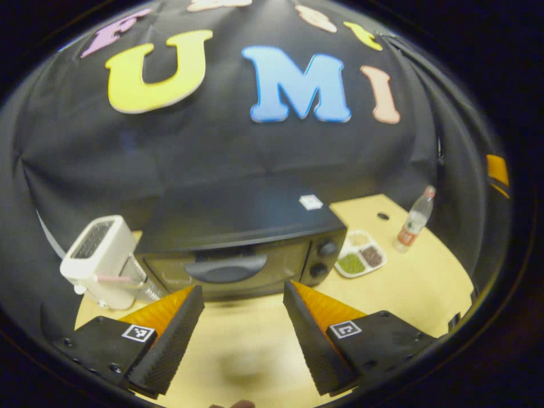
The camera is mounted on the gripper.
Report the depth value at pixel [311, 80]. Answer in centimetres. Answer: 43.7
I wonder if pixel [313, 226] is further away from the camera than pixel [359, 166]. Return a boolean. Answer: false
Please tell me whether pixel [345, 308] or pixel [98, 199] is farther from the camera. Answer: pixel [98, 199]
Who's closer to the camera, pixel [278, 123] or pixel [190, 124]? Answer: pixel [190, 124]
